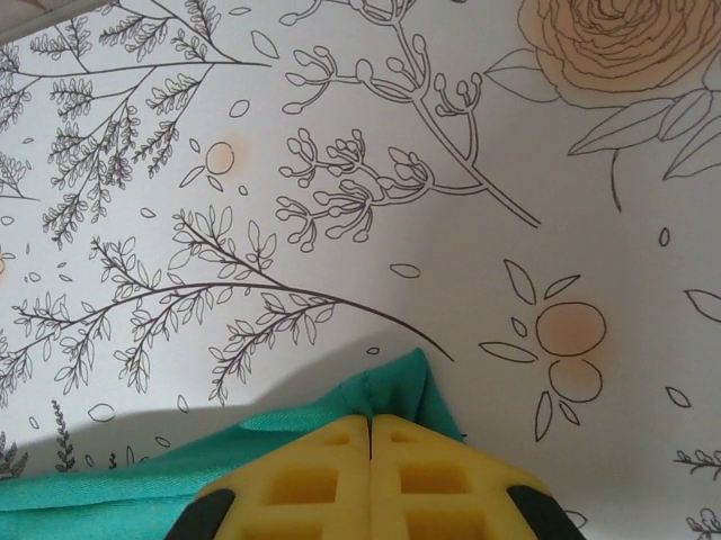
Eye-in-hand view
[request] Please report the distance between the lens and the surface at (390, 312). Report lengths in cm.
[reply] That's 9.9 cm.
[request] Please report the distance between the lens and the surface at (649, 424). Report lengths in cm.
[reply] That's 8.1 cm.
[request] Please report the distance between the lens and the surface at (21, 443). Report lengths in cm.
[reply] That's 14.0 cm.
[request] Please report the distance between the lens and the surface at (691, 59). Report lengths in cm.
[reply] That's 8.0 cm.
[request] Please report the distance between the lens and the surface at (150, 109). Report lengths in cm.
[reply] That's 12.5 cm.
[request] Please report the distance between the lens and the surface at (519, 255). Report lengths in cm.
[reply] That's 9.0 cm.
